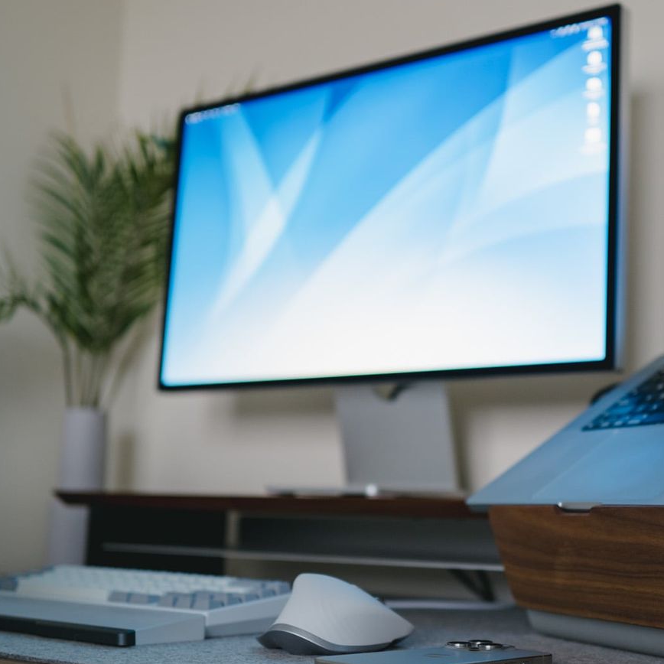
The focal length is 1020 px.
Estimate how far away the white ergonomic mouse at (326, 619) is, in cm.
76.4
